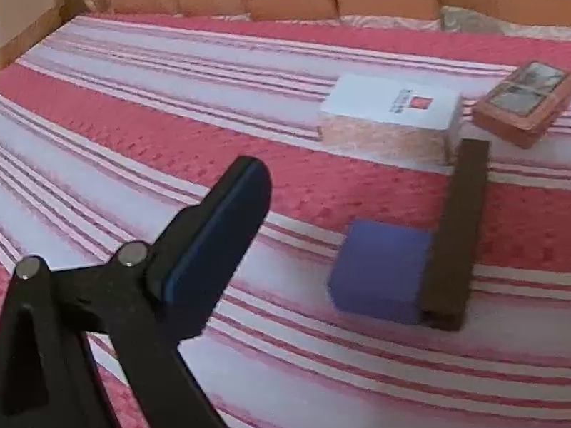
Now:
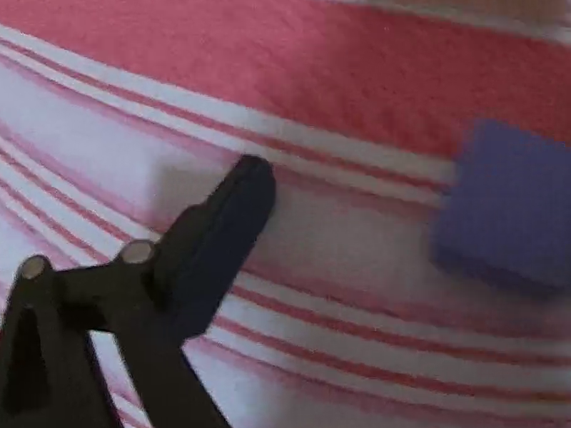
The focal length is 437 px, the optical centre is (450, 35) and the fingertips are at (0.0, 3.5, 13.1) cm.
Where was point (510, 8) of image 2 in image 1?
[410, 153]
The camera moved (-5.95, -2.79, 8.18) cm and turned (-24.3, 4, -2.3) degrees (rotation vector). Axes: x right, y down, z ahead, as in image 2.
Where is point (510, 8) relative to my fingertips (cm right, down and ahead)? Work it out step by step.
Same point in image 1: (410, 153)
Lens distortion: small
Corrected for the turn = (410, 153) rotated by (24.3, -4, 2.3) degrees = (379, -38)
Shift in x = 379 − 510 = -131 px
Pixels from centre = 379 − 450 = -71 px
Depth = (focal length × move right − pixels from centre × move ahead) ÷ shift = (437 × (-5.95) − (-71) × 8.18) ÷ (-131) = (-2600.15 − (-580.78)) ÷ (-131) = -2019.37 ÷ (-131) = 15.4 cm
Right of the camera = (x − centre x) × depth ÷ focal length = (510 − 450) × 15.4 ÷ 437 = 2.1 cm
Down from the camera = (y − centre y) × depth ÷ focal length = (8 − 35) × 15.4 ÷ 437 = -1.0 cm
From the fingertips = (right, down, depth) − fingertips = (2.1, -1.0, 15.4) − (0.0, 3.5, 13.1) = (2.1, -4.5, 2.3) cm
Between the fingers? no
